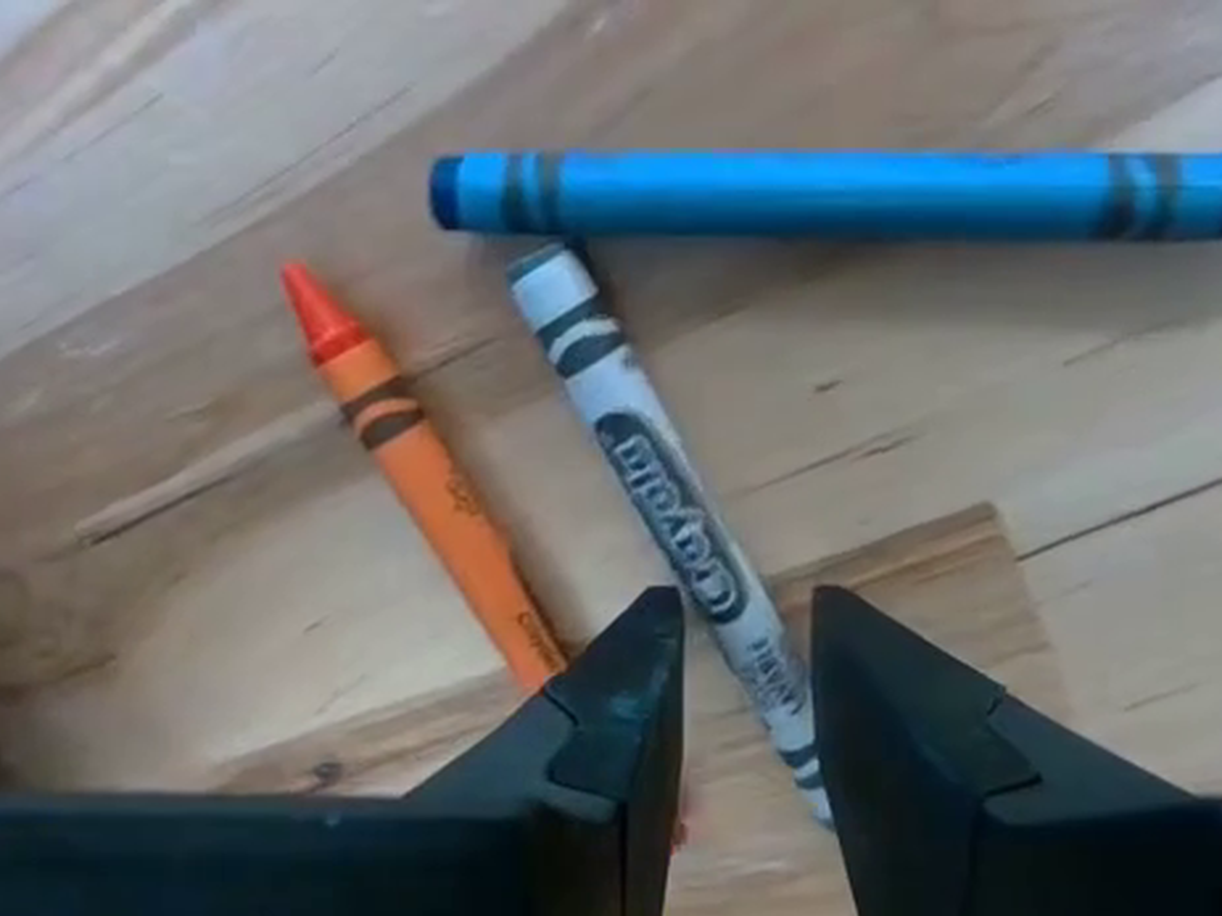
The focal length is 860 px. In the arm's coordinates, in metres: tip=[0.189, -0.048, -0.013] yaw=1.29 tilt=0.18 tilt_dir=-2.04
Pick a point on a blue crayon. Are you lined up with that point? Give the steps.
Blue crayon: at (880, 194)
Going straight down, the gripper lands at: (754, 631)
Offset right in the picture ≈ 0.012 m
Offset up in the picture ≈ 0.052 m
Picture right, in the arm's axes = (cos(yaw), sin(yaw)) = (cos(1.29), sin(1.29)) = (0.277, 0.961)
Picture up, in the arm's axes = (-sin(yaw), cos(yaw)) = (-0.961, 0.277)
Move = offset right · picture right + offset up · picture up = 0.012 · (0.277, 0.961) + 0.052 · (-0.961, 0.277) = (-0.047, 0.026) m
New position = tip + move = (0.189, -0.048) + (-0.047, 0.026) = (0.142, -0.022) m
Length of the move = √((-0.047)² + 0.026²) = 0.054 m
Lined up (within 0.02 m)? 0.054 ≥ 0.02, so no
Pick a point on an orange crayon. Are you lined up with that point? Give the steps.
Orange crayon: at (418, 473)
Going straight down, the gripper lands at: (754, 631)
Offset right in the picture ≈ -0.042 m
Offset up in the picture ≈ 0.020 m
Picture right, in the arm's axes = (cos(yaw), sin(yaw)) = (cos(1.29), sin(1.29)) = (0.277, 0.961)
Picture up, in the arm's axes = (-sin(yaw), cos(yaw)) = (-0.961, 0.277)
Move = offset right · picture right + offset up · picture up = -0.042 · (0.277, 0.961) + 0.020 · (-0.961, 0.277) = (-0.031, -0.035) m
New position = tip + move = (0.189, -0.048) + (-0.031, -0.035) = (0.158, -0.083) m
Length of the move = √((-0.031)² + (-0.035)²) = 0.047 m
Lined up (within 0.02 m)? 0.047 ≥ 0.02, so no
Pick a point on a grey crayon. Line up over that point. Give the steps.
Grey crayon: at (666, 508)
Going straight down, the gripper lands at: (754, 631)
Offset right in the picture ≈ -0.010 m
Offset up in the picture ≈ 0.017 m
Picture right, in the arm's axes = (cos(yaw), sin(yaw)) = (cos(1.29), sin(1.29)) = (0.277, 0.961)
Picture up, in the arm's axes = (-sin(yaw), cos(yaw)) = (-0.961, 0.277)
Move = offset right · picture right + offset up · picture up = -0.010 · (0.277, 0.961) + 0.017 · (-0.961, 0.277) = (-0.019, -0.005) m
New position = tip + move = (0.189, -0.048) + (-0.019, -0.005) = (0.170, -0.053) m
Length of the move = √((-0.019)² + (-0.005)²) = 0.01965 m
Lined up before the move (within 0.02 m)? 0.01965 < 0.02, so yes
